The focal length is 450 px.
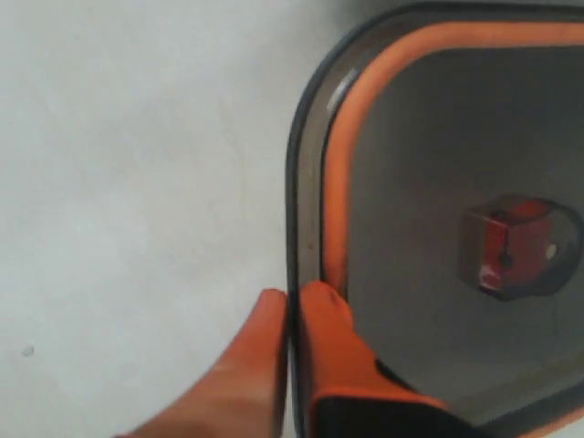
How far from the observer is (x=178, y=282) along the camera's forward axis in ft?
0.594

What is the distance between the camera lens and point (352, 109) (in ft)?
0.345

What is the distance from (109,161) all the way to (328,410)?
13.0cm

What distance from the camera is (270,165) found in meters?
0.175

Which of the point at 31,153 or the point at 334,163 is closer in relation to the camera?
the point at 334,163

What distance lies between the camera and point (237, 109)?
167mm

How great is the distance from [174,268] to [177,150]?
4.8 centimetres

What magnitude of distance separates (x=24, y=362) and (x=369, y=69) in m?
0.174

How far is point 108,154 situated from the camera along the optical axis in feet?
0.539

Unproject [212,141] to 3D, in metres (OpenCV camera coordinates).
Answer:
(-0.030, -0.022, 0.169)

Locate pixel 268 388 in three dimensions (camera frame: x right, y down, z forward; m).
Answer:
(-0.004, 0.030, 0.073)

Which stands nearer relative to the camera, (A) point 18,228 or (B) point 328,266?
(B) point 328,266

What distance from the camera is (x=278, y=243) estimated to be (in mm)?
184

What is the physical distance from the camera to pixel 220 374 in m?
0.077

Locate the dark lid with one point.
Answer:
(429,163)

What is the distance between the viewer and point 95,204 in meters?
0.168

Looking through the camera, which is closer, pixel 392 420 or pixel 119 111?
pixel 392 420

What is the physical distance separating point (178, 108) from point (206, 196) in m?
0.035
